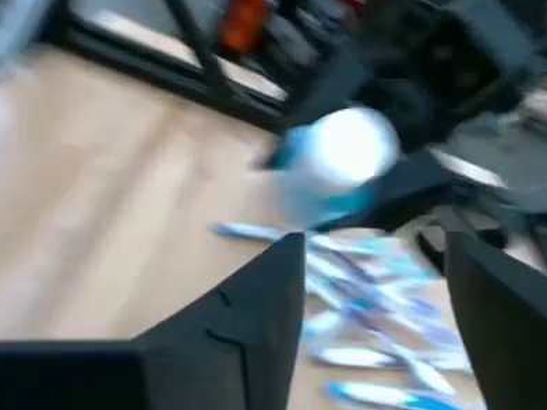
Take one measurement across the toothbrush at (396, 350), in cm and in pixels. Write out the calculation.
True span ≈ 11.0 cm
Opposite edges: (347, 311), (452, 395)
Span in pixels = √((452 − 347)² + (395 − 311)²) = 134 px
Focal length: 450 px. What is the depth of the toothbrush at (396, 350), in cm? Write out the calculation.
Depth = focal length × true span ÷ span in pixels = 450 × 11.0 ÷ 134 = 36.9 cm
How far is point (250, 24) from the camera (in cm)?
249.9
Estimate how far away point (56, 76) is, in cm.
51.1
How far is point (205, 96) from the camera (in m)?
0.597
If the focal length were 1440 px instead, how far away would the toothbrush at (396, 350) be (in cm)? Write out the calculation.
Depth = focal length × true span ÷ span in pixels = 1440 × 11.0 ÷ 134 = 118.2 cm
